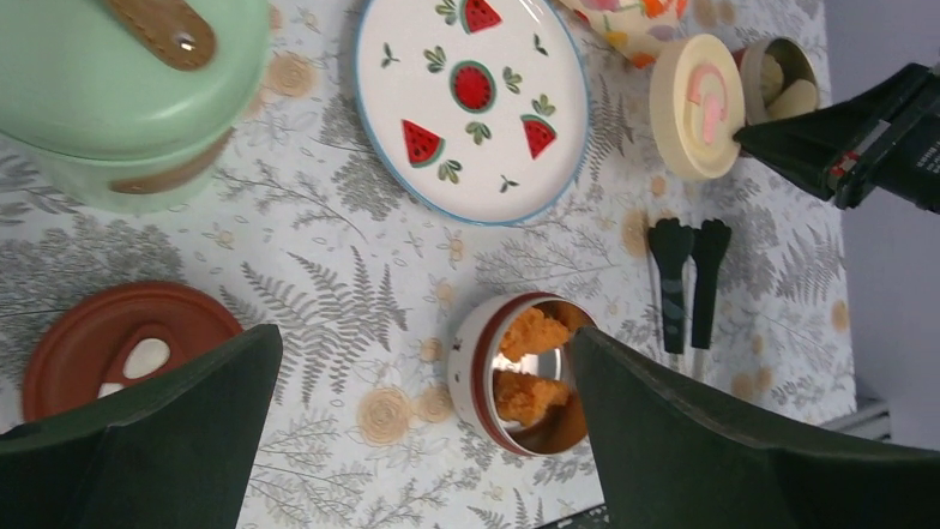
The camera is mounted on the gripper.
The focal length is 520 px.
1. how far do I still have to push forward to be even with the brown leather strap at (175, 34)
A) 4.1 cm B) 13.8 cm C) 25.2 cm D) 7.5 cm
D) 7.5 cm
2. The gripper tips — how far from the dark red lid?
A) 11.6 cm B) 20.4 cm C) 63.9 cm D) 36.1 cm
B) 20.4 cm
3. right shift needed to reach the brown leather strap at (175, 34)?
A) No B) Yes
A) No
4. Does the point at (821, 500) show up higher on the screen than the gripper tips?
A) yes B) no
B) no
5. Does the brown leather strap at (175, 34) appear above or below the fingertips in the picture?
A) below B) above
B) above
